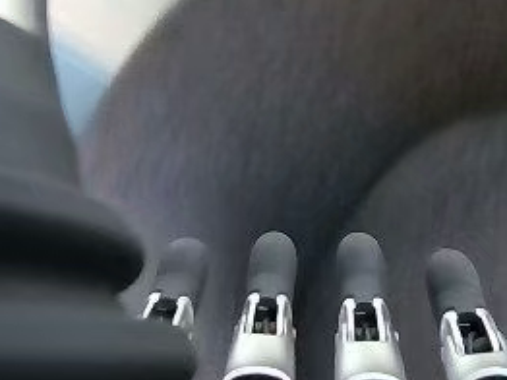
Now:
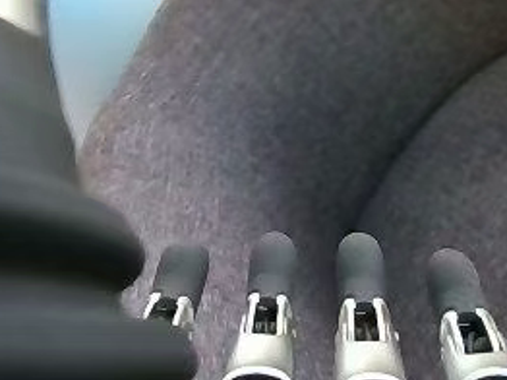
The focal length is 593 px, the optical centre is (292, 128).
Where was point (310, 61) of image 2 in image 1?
[254, 140]
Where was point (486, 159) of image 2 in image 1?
[423, 234]
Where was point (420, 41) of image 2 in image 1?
[358, 119]
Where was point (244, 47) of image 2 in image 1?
[189, 130]
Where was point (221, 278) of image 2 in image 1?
hidden
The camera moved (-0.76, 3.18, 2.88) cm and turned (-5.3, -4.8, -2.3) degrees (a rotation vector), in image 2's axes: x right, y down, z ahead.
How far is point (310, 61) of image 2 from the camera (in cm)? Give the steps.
In image 1: (254, 140)
Lens distortion: small
Corrected for the turn = (254, 140) rotated by (5.3, 4.8, 2.3) degrees = (304, 85)
Parallax in y = 85 − 61 = 24 px
Pixels from centre = 85 − 128 = -43 px
Depth = (focal length × move down − pixels from centre × move ahead) / parallax = (593 × 3.18 − (-43) × 2.88) / 24 = (1885.74 − (-123.84)) / 24 = 2009.58 / 24 = 83.7 cm
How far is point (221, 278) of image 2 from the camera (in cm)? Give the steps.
In image 1: hidden, so can't triangulate
Estimated depth ≈ 63.3 cm
